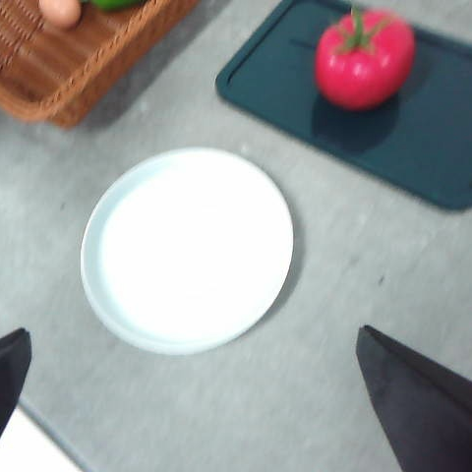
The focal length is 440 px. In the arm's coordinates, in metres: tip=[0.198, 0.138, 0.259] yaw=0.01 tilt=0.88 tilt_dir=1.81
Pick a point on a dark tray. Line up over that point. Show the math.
Dark tray: pixel (422, 147)
Going straight down, the gripper lands at: (274, 418)
Offset right in the image ≈ 0.141 m
Offset up in the image ≈ 0.211 m
Image right, in the arm's axes = (cos(yaw), sin(yaw)) = (cos(0.01), sin(0.01)) = (1.000, 0.010)
Image up, in the arm's axes = (-sin(yaw), cos(yaw)) = (-0.010, 1.000)
Move = offset right * image right + offset up * image up = 0.141 * (1.000, 0.010) + 0.211 * (-0.010, 1.000) = (0.139, 0.212) m
New position = tip + move = (0.198, 0.138) + (0.139, 0.212) = (0.337, 0.350) m
Length of the move = sqrt(0.139^2 + 0.212^2) = 0.254 m
Lined up to begin with (within 0.02 m)? 0.254 >= 0.02, so no
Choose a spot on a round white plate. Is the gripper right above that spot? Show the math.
Round white plate: pixel (188, 248)
Going straight down, the gripper lands at: (274, 418)
Offset right in the image ≈ -0.064 m
Offset up in the image ≈ 0.139 m
Image right, in the arm's axes = (cos(yaw), sin(yaw)) = (cos(0.01), sin(0.01)) = (1.000, 0.010)
Image up, in the arm's axes = (-sin(yaw), cos(yaw)) = (-0.010, 1.000)
Move = offset right * image right + offset up * image up = -0.064 * (1.000, 0.010) + 0.139 * (-0.010, 1.000) = (-0.065, 0.138) m
New position = tip + move = (0.198, 0.138) + (-0.065, 0.138) = (0.133, 0.276) m
Length of the move = sqrt((-0.065)^2 + 0.138^2) = 0.153 m
Lined up (within 0.02 m)? 0.153 >= 0.02, so no
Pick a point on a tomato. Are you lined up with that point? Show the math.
Tomato: pixel (364, 57)
Going straight down, the gripper lands at: (274, 418)
Offset right in the image ≈ 0.098 m
Offset up in the image ≈ 0.260 m
Image right, in the arm's axes = (cos(yaw), sin(yaw)) = (cos(0.01), sin(0.01)) = (1.000, 0.010)
Image up, in the arm's axes = (-sin(yaw), cos(yaw)) = (-0.010, 1.000)
Move = offset right * image right + offset up * image up = 0.098 * (1.000, 0.010) + 0.260 * (-0.010, 1.000) = (0.095, 0.261) m
New position = tip + move = (0.198, 0.138) + (0.095, 0.261) = (0.293, 0.399) m
Length of the move = sqrt(0.095^2 + 0.261^2) = 0.278 m
Lined up (within 0.02 m)? 0.278 >= 0.02, so no
